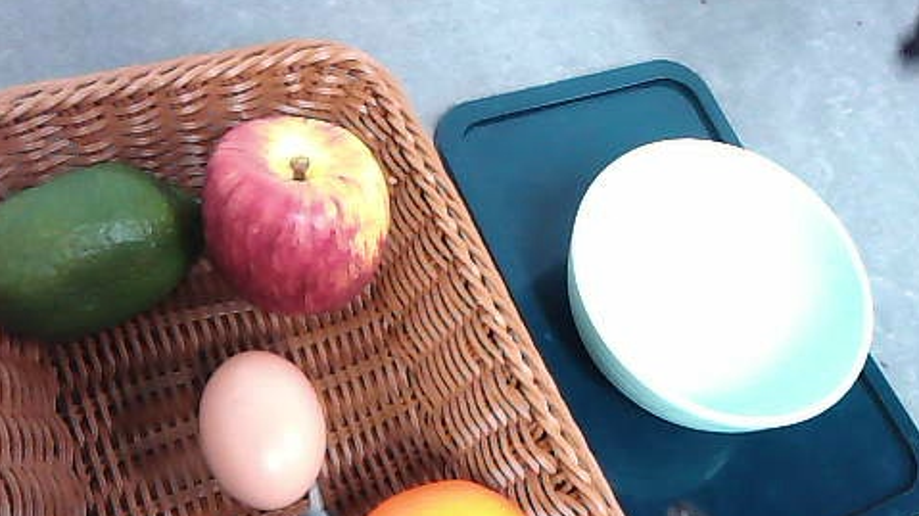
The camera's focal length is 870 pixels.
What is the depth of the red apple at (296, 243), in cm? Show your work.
True size: about 7.5 cm
Endpoints: (296, 117), (296, 313)
Size in the image = 313 - 117 = 196 px
Distance = focal length * true size / size in the image = 870 * 7.5 / 196 = 33.3 cm
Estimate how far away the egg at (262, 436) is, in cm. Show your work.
True size: about 5.7 cm
Endpoints: (262, 351), (262, 507)
Size in the image = 507 - 351 = 156 px
Distance = focal length * true size / size in the image = 870 * 5.7 / 156 = 31.8 cm
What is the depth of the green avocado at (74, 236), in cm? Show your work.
True size: about 5.5 cm
Endpoints: (50, 180), (112, 325)
Size in the image = sqrt((112 - 50)^2 + (325 - 180)^2) = 158 px
Distance = focal length * true size / size in the image = 870 * 5.5 / 158 = 30.3 cm
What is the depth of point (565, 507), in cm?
31.7
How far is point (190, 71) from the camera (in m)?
0.344
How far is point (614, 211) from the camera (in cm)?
40.0
